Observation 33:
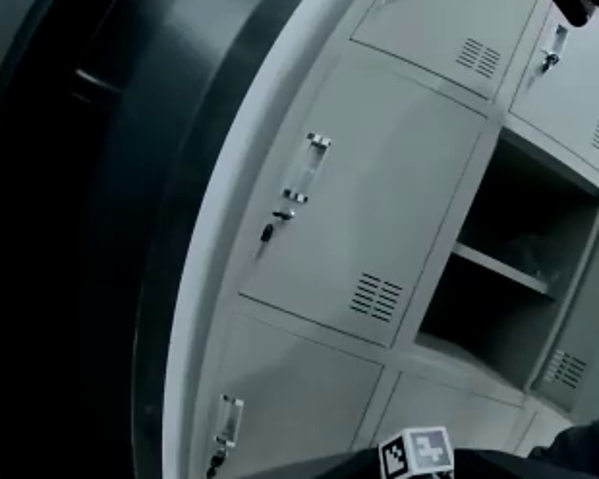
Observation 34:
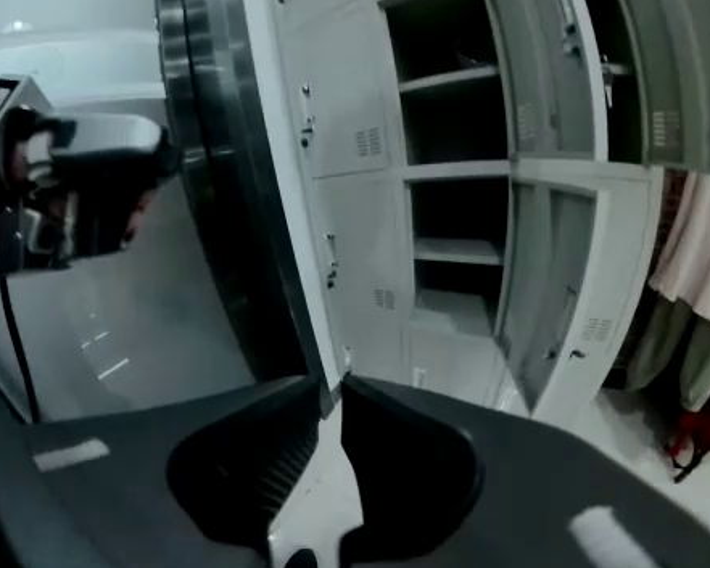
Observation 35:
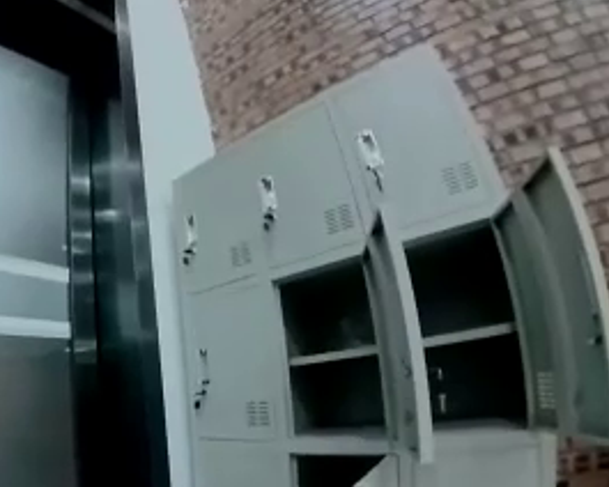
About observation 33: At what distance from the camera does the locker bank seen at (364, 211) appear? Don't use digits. Forty-five centimetres.
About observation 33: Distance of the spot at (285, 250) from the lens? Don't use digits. Forty-seven centimetres.
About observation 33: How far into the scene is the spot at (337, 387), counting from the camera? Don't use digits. Forty-five centimetres.
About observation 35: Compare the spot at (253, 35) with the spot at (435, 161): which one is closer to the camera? The spot at (435, 161).
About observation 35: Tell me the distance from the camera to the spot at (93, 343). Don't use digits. Ninety-three centimetres.
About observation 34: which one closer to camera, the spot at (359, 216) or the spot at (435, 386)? The spot at (359, 216).
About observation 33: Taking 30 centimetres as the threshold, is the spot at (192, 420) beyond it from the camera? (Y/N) Y.
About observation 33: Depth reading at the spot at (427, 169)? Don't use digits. Forty-three centimetres.
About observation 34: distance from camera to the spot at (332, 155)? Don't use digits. Sixty-two centimetres.
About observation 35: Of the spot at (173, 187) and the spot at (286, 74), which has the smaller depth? The spot at (173, 187).
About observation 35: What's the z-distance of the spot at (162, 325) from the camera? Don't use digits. Ninety-eight centimetres.
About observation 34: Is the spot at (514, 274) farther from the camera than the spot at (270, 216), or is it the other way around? The spot at (270, 216).
